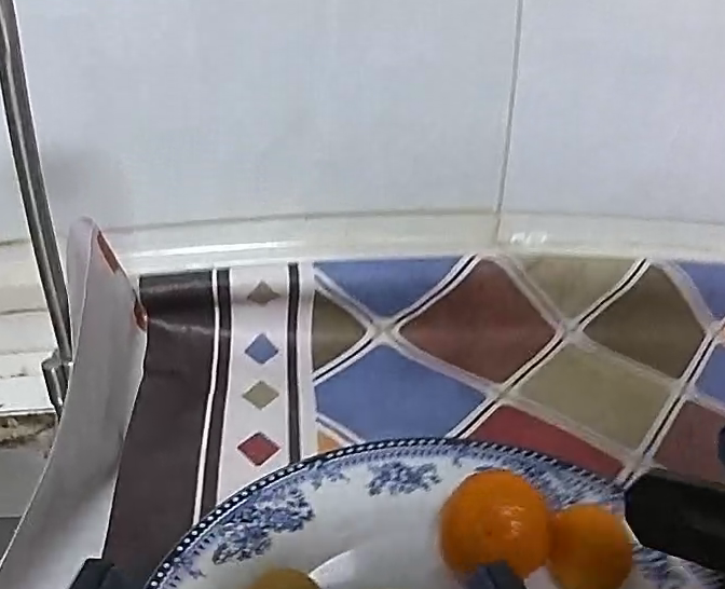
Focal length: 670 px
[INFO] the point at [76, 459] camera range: 225 mm.
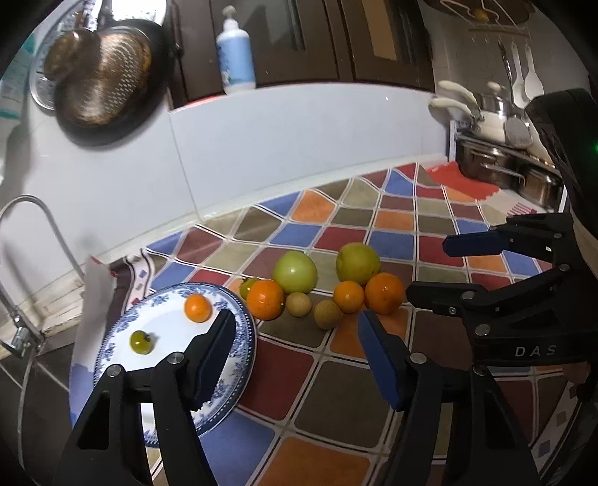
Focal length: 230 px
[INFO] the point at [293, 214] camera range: 421 mm.
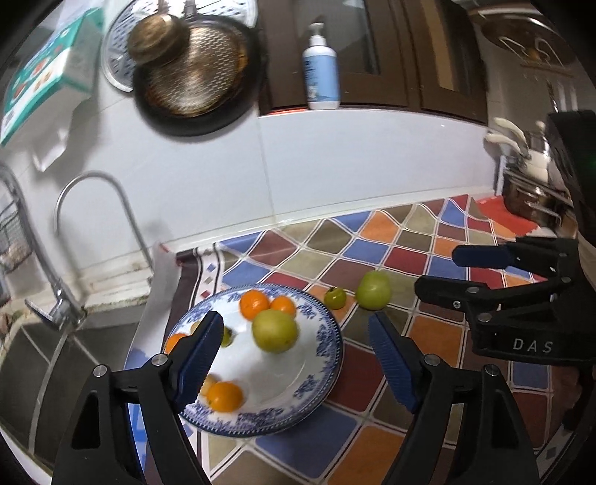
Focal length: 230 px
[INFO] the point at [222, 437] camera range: 157 mm.
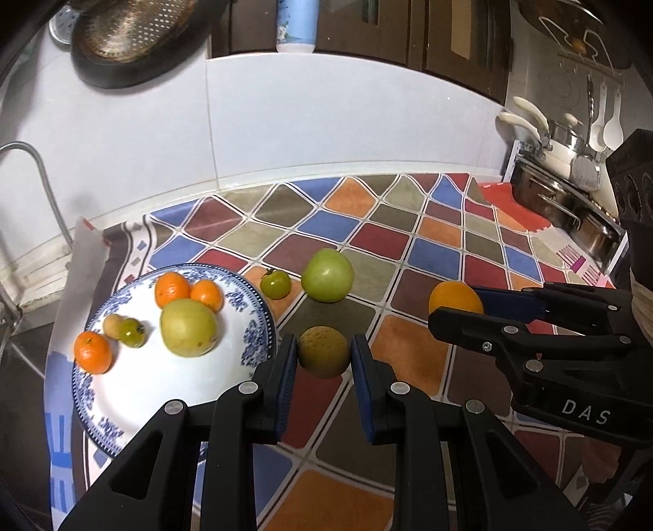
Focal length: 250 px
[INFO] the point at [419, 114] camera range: 373 mm.
